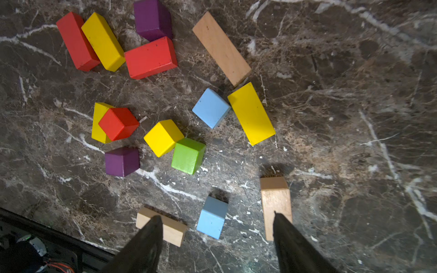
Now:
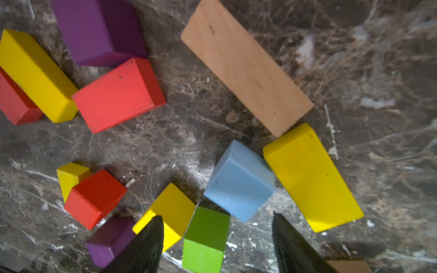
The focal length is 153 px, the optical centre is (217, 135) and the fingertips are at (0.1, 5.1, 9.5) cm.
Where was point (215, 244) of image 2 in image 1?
[194, 148]
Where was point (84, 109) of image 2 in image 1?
[129, 61]
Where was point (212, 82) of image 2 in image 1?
[205, 57]
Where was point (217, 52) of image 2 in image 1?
[208, 38]
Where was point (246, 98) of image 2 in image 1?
[220, 63]
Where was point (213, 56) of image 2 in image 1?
[206, 40]
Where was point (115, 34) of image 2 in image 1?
[161, 22]
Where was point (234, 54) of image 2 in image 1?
[216, 40]
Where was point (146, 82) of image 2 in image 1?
[170, 50]
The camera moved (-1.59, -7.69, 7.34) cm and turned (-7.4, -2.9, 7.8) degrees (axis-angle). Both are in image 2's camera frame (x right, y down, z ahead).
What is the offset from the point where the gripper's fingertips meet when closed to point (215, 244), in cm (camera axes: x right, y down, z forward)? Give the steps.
In image 1: (194, 148)
Lens distortion: small
Corrected for the turn = (194, 148) rotated by (7.4, 2.9, -7.8) degrees = (203, 131)
Shift in y = 131 - 244 = -113 px
Pixels from centre = 131 - 135 = -4 px
Depth = (focal length * move down - pixels from centre * move ahead) / shift = (153 * (-7.69) - (-4) * 7.34) / (-113) = (-1176.57 - (-29.36)) / (-113) = -1147.21 / (-113) = 10.2 cm
Right of the camera ~ -0.1 cm
Down from the camera ~ 6.8 cm
Offset = (right, down, depth) - fingertips = (-0.1, 6.8, 10.2) - (0.1, 5.1, 9.5) = (-0.2, 1.7, 0.7) cm
If I closed now, would that point be between the fingertips? no
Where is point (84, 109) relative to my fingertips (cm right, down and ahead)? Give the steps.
In image 1: (129, 61)
Lens distortion: small, but non-square pixels can throw off triangulation
Estimated depth ~ 11.0 cm
Right of the camera ~ -9.6 cm
Down from the camera ~ -1.7 cm
Offset = (right, down, depth) - fingertips = (-9.6, -1.7, 11.0) - (0.1, 5.1, 9.5) = (-9.7, -6.8, 1.5) cm
If I closed now, would that point be between the fingertips? no
